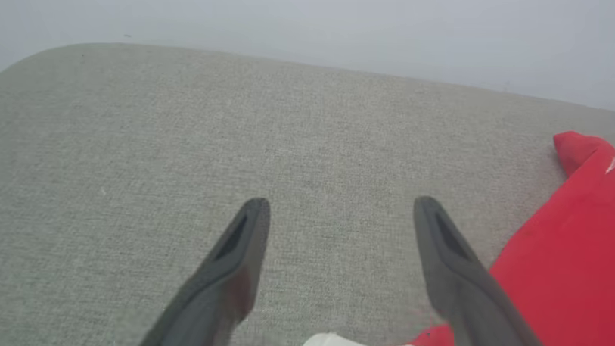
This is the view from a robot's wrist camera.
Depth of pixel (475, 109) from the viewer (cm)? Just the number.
38.4
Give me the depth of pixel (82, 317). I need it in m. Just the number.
0.195
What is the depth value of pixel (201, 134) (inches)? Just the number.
12.2
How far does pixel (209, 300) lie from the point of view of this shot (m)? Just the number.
0.072
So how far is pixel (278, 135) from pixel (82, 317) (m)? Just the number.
0.181
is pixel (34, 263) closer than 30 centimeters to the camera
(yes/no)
yes
